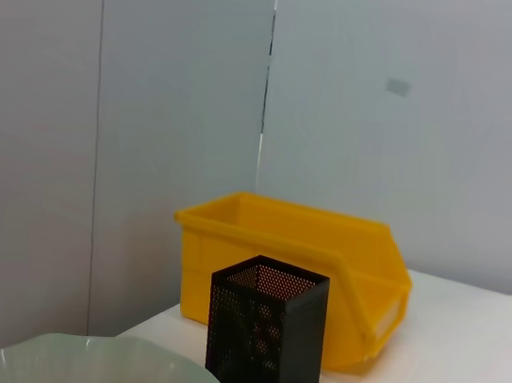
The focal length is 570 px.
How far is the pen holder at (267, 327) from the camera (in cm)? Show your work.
Physical size ≈ 9.4 cm
Edge pixels: (208, 321), (323, 330)
Size in the image = √((323 - 208)² + (330 - 321)²) = 115 px
Distance from the camera = focal length × physical size / size in the image = 570 × 9.4 / 115 = 46.6 cm
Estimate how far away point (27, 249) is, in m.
0.520
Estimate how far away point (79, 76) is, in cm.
53.9
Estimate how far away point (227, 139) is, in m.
0.812
